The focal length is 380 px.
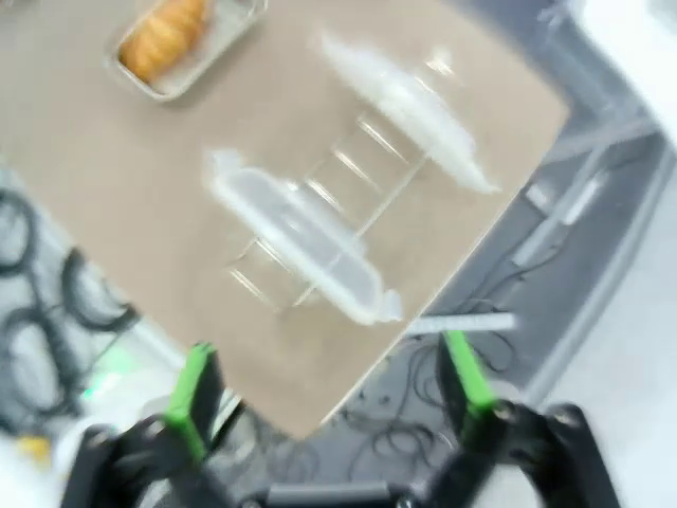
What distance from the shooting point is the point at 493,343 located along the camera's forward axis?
1394mm

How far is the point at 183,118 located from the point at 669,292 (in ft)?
5.237

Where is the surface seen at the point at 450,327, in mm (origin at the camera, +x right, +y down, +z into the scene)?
(403, 238, 1359)

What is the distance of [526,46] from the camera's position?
1351 millimetres

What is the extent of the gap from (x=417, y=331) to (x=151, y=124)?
3.788 feet

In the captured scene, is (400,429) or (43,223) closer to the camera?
(43,223)

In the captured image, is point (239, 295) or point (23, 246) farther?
point (23, 246)

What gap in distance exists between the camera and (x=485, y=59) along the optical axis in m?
0.453

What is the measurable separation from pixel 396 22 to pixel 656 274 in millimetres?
1463

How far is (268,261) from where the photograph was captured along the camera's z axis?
1.468ft

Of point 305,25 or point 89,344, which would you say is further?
point 89,344

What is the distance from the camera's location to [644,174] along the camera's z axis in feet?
4.629

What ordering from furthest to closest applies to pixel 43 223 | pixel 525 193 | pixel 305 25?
1. pixel 525 193
2. pixel 43 223
3. pixel 305 25

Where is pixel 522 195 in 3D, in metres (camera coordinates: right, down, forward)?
(0.706, -0.259, 1.367)

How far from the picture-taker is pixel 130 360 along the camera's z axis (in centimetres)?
58.0

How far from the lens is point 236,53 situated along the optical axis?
0.432m

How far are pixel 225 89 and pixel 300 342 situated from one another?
1.070ft

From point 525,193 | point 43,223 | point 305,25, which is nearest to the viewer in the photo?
point 305,25

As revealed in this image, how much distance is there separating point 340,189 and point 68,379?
603 mm

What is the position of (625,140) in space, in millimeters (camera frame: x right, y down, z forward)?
(1341, -572, 1389)

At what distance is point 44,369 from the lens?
577 millimetres

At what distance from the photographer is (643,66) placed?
471 millimetres

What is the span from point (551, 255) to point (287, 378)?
1.316m
